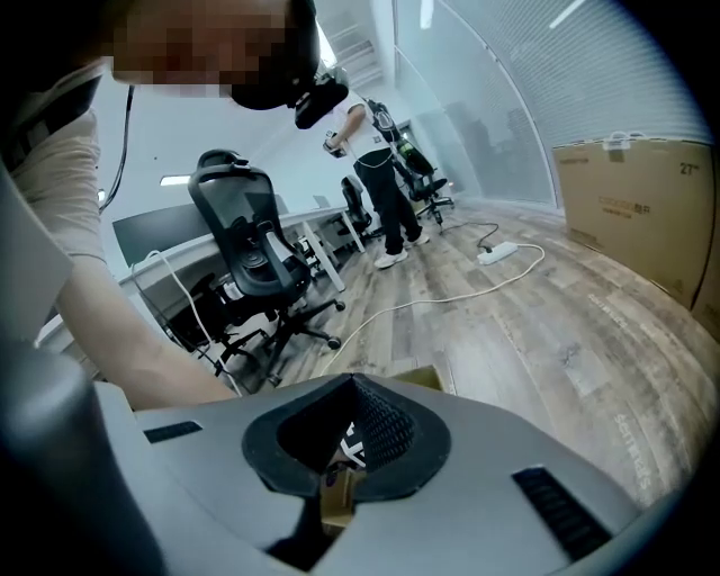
[request] how far is the point at (327, 208) from the point at (351, 307) in real life
Round it.
[reply] 4 feet.
[request] distance from camera to the point at (225, 336)? Round it.
[reply] 4 feet.
[request] So how far away from us is the point at (351, 307) in this picture? Round it.
[reply] 4 feet.
[request] Need depth of the point at (374, 369) from the camera. Round it.
[reply] 2 feet.
[request] Please compute the straight-line distance between the point at (225, 336) and the point at (313, 371). Round it.
[reply] 3 feet.
[request] Need to know if the point at (252, 335) is further from the camera than the point at (327, 208).
[reply] No.
